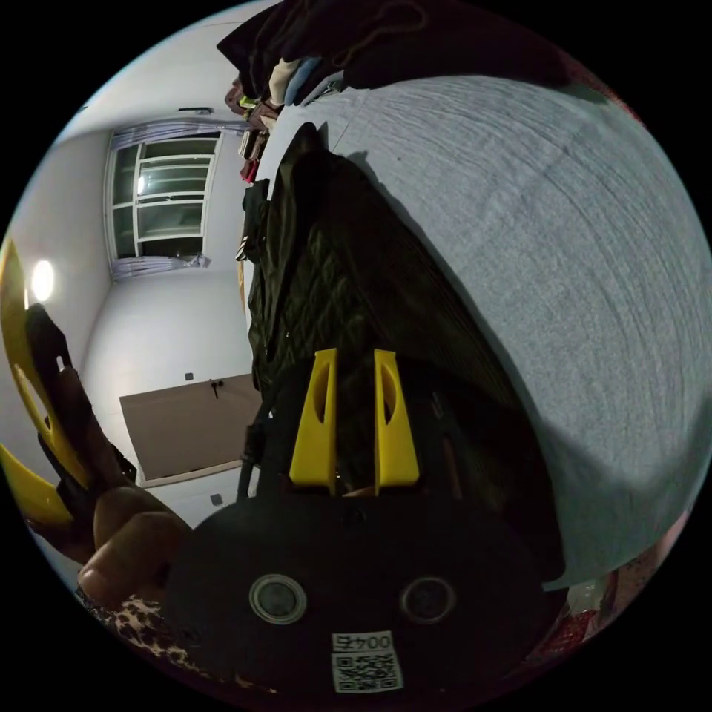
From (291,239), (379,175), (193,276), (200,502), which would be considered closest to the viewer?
(379,175)

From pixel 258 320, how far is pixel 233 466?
6.257ft

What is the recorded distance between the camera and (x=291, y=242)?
0.922ft

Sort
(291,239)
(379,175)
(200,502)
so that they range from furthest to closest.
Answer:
1. (200,502)
2. (291,239)
3. (379,175)

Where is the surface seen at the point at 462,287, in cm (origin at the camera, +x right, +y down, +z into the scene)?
(7.4, -5.3, 13.1)

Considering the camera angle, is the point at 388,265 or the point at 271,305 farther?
the point at 271,305

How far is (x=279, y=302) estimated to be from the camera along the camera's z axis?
0.367 m

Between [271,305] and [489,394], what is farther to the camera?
[271,305]

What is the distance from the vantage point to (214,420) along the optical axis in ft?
5.592

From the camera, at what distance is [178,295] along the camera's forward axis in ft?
7.945

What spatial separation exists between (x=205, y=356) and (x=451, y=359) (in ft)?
9.968

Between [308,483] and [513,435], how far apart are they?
127 millimetres

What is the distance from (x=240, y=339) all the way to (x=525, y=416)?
3142mm

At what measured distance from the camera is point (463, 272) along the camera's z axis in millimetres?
127

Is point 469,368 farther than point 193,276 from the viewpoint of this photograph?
No

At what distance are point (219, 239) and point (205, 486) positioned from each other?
348.5 cm

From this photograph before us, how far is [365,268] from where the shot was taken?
18.9 cm

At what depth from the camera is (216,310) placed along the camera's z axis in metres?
2.665

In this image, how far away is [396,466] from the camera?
2.49 inches

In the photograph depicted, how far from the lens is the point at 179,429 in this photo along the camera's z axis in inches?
59.67

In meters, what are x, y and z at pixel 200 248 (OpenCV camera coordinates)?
(-2.695, -1.929, 2.614)

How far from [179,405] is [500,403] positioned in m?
2.372

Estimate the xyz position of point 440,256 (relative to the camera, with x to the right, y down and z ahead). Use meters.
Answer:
(0.063, -0.080, 0.139)
